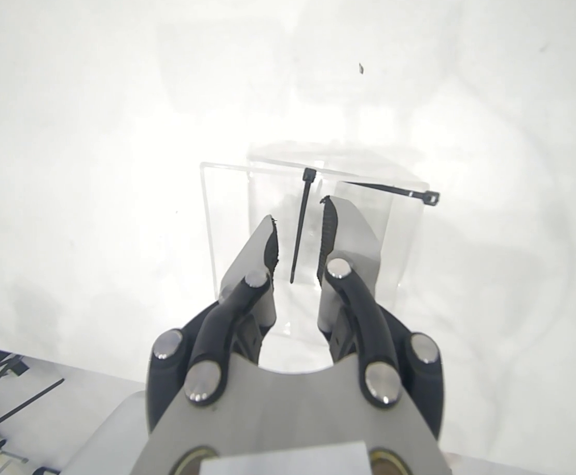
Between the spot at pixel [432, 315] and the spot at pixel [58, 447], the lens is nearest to the spot at pixel [432, 315].
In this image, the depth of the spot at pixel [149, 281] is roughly 0.21 metres.
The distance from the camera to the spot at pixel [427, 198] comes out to 0.08 metres.
